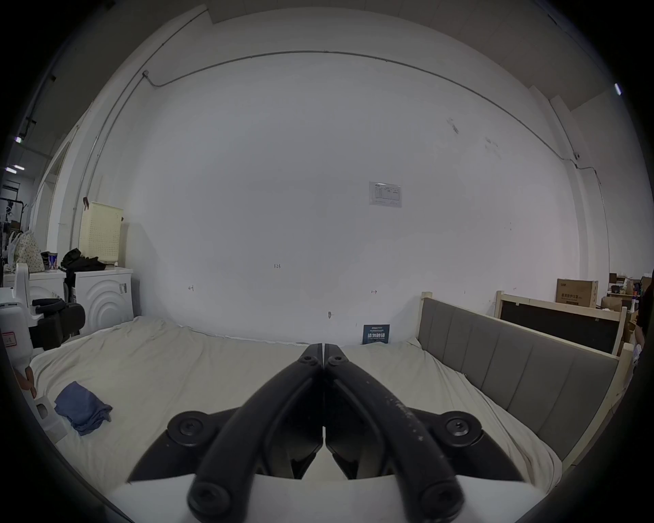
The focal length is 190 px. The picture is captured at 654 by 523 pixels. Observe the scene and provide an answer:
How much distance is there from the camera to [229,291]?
1149mm

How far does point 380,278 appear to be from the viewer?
46.89 inches

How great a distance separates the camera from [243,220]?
45.54 inches

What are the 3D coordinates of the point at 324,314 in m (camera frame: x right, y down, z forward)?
(-0.015, 0.323, 1.172)

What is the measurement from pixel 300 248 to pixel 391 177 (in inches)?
30.70

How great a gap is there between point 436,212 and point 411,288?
574 mm

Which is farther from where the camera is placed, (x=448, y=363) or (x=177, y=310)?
(x=177, y=310)

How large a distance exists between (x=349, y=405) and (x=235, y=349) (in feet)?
3.446

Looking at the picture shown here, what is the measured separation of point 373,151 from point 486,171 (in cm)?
113.1

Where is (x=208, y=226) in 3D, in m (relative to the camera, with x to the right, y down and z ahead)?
(-0.805, -0.242, 1.145)

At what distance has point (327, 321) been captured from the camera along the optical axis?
117.2 cm

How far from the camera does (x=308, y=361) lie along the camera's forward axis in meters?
0.088

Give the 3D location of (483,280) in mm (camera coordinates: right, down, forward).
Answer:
(1256, 150, 1221)

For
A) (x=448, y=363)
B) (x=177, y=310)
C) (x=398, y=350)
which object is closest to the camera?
(x=448, y=363)

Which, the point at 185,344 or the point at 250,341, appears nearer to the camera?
the point at 185,344

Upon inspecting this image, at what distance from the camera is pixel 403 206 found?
3.943 feet

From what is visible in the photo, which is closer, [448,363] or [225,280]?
[448,363]

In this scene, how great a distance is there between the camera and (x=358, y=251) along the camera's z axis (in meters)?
1.187

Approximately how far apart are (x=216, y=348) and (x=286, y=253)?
2.265 ft

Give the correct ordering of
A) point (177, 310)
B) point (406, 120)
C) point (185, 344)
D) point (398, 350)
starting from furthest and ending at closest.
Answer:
point (406, 120) > point (177, 310) > point (398, 350) > point (185, 344)

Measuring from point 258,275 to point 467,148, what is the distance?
79.57 inches

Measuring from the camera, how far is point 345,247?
3.882 ft

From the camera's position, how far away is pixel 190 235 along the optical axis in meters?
1.139
